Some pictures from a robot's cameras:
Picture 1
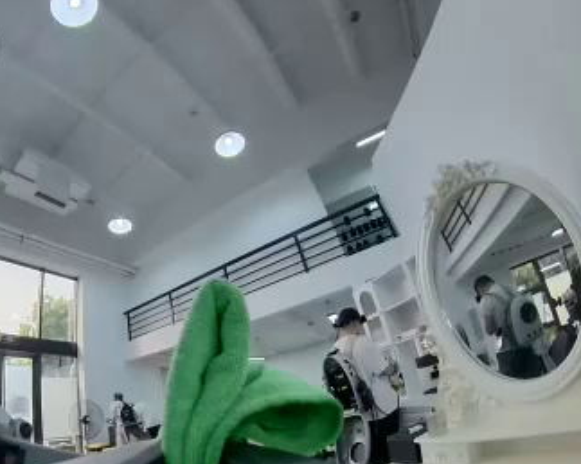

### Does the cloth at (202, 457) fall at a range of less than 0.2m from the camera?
Yes.

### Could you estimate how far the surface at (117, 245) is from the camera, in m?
~5.66m.

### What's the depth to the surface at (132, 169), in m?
~4.61m.

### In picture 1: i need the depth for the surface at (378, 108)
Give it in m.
~5.37m.

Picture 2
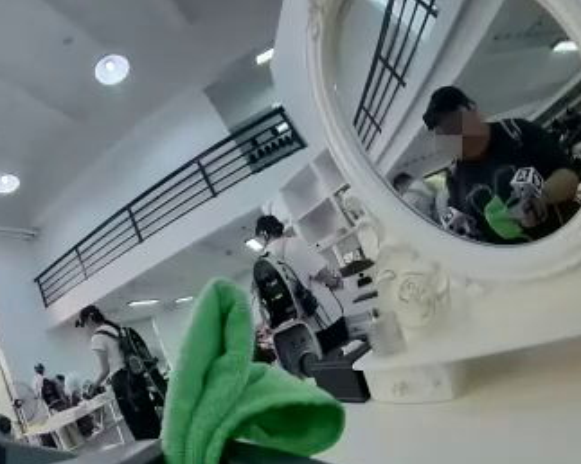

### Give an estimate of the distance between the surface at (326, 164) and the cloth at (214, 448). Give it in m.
~2.24m.

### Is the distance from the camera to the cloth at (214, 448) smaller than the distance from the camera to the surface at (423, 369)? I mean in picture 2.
Yes.

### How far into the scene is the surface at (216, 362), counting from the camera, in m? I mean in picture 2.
~0.08m.

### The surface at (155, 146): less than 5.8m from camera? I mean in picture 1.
Yes.

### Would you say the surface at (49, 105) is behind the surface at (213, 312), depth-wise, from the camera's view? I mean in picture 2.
Yes.

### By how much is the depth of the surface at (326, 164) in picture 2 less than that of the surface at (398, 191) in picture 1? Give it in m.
1.22m.

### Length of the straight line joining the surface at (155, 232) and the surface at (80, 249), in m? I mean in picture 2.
~1.87m.

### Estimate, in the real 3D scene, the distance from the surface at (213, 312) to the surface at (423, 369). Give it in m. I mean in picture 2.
~0.48m.

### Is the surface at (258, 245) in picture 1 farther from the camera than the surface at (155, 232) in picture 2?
Yes.

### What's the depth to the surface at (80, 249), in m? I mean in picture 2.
~4.32m.

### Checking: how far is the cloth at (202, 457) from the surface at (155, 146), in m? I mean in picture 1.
~5.34m.

